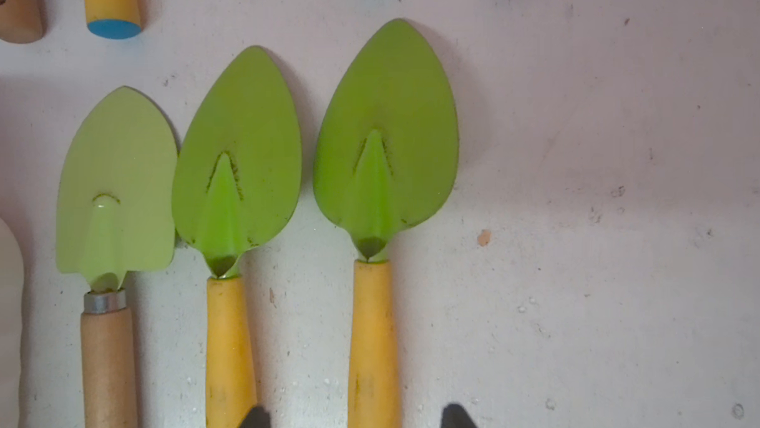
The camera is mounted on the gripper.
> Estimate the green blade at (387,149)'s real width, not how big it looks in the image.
Approximately 0.079 m.
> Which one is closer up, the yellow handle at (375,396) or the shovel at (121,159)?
The yellow handle.
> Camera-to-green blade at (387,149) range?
Approximately 0.189 m.
